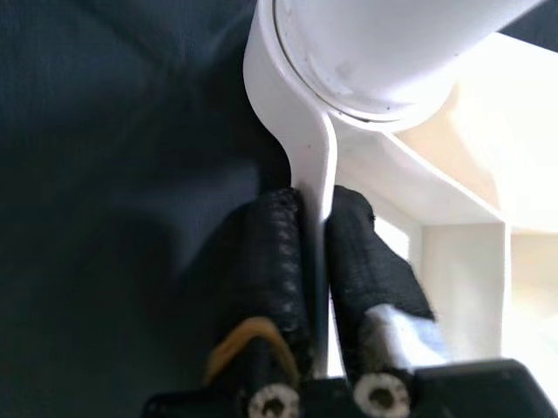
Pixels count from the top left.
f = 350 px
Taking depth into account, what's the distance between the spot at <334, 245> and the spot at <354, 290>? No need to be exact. ~1 cm.
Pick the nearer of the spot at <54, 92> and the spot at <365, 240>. The spot at <365, 240>.
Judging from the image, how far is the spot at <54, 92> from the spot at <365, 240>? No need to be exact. ~9 cm.
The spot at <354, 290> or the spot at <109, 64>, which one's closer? The spot at <354, 290>.
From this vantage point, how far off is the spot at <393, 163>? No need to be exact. ~12 cm.
